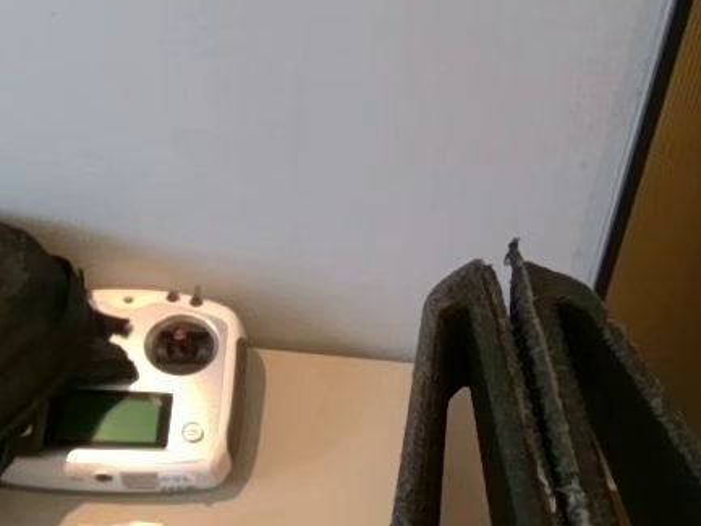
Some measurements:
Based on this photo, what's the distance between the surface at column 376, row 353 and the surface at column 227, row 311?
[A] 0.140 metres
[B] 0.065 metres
A
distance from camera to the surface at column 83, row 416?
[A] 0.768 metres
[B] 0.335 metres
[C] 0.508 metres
A
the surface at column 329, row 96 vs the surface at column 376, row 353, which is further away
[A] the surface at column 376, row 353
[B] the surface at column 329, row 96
A
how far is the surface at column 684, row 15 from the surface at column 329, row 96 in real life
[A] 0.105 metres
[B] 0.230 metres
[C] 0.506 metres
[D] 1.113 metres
B
